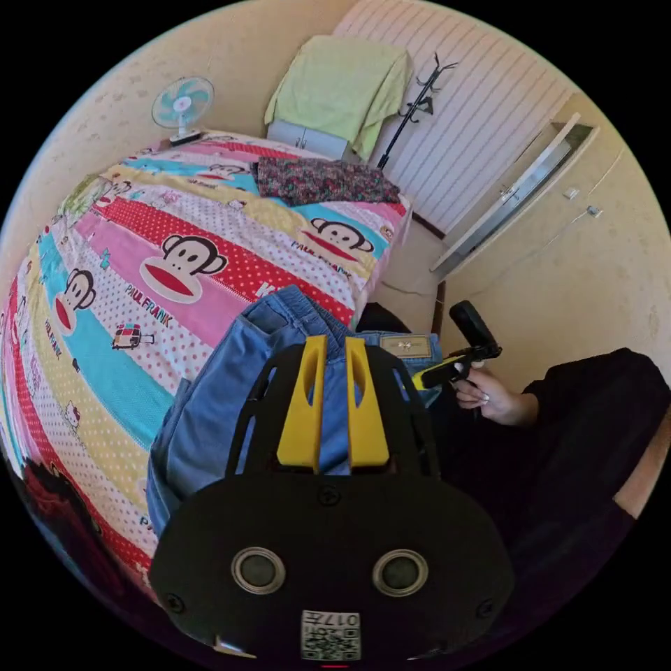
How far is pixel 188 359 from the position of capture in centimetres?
25.6

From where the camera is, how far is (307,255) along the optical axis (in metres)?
0.403

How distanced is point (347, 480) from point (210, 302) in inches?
14.08

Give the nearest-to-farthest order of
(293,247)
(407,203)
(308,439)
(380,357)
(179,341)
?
1. (308,439)
2. (380,357)
3. (179,341)
4. (293,247)
5. (407,203)

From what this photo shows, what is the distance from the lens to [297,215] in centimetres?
46.1

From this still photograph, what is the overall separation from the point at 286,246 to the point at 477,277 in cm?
118.5

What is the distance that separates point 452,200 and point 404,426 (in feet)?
7.722

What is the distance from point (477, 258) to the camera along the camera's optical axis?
108.3 centimetres

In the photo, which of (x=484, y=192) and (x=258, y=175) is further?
(x=484, y=192)

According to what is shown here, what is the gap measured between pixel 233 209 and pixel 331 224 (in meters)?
0.270

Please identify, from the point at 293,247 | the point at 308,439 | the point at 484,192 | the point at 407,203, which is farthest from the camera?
the point at 484,192

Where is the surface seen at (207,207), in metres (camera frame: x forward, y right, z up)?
(0.375, -0.347, 0.355)

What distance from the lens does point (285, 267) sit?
1.230ft

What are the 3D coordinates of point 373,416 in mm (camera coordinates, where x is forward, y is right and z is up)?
(75, 14, -29)

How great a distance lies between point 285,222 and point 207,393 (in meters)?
0.427

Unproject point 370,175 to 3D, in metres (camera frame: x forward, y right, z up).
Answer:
(0.622, 0.127, 0.677)

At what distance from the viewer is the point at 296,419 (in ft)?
0.239

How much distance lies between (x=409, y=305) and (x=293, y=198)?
1.095m

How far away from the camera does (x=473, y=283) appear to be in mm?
1036

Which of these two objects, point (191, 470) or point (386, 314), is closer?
point (191, 470)

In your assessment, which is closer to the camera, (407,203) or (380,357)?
(380,357)

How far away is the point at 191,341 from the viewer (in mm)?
267

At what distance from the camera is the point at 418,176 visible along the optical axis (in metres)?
1.419
